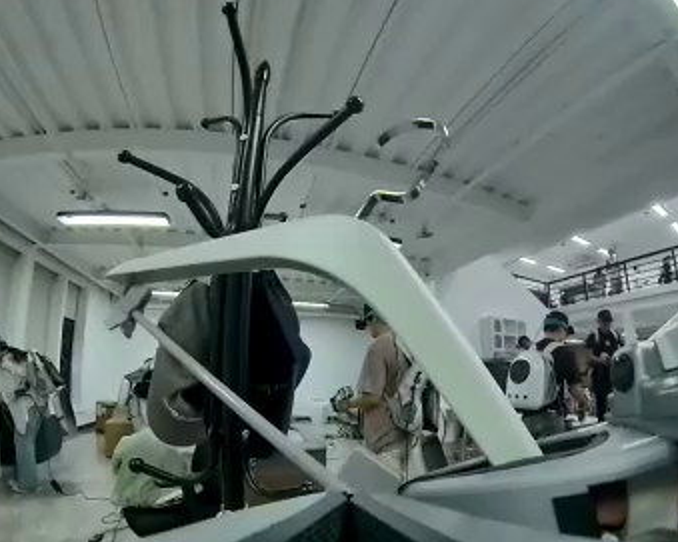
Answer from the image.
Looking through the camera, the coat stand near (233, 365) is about 0.369 metres away.
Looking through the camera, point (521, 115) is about 1.954 metres away.
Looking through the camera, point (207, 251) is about 0.204 metres away.
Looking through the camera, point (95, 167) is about 2.323 metres away.
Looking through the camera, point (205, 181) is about 2.793 metres away.
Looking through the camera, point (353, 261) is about 0.167 metres away.
